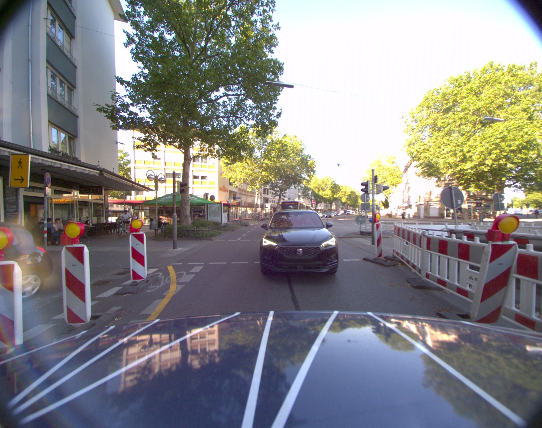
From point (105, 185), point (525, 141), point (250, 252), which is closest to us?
point (250, 252)

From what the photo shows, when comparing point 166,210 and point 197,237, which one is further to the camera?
point 166,210

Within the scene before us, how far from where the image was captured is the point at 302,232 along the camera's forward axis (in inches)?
198

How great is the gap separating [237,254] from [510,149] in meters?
32.4

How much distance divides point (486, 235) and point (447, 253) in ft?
11.8

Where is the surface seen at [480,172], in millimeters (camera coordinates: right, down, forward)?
(30108, -6300, 27520)

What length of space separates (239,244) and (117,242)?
280 inches

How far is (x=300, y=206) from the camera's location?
24529 mm

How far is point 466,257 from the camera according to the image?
2.78m

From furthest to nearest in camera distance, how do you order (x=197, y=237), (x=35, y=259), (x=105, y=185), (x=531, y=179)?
(x=531, y=179), (x=105, y=185), (x=197, y=237), (x=35, y=259)

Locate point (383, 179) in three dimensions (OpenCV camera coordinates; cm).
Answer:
(3065, -999, 5224)

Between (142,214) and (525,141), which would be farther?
(142,214)

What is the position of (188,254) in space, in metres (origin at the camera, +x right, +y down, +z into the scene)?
(-3.45, 1.58, 7.83)

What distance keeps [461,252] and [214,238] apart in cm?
1081

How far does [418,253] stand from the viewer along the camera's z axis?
161 inches

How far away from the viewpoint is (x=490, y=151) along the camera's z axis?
22.7m

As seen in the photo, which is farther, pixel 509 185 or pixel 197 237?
pixel 509 185

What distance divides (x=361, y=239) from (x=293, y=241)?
780cm

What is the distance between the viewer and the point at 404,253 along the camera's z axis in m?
4.89

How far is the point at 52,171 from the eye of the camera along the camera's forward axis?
8621mm

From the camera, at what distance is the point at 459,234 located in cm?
566

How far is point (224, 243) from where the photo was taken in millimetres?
10559

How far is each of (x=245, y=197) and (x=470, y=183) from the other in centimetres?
3951
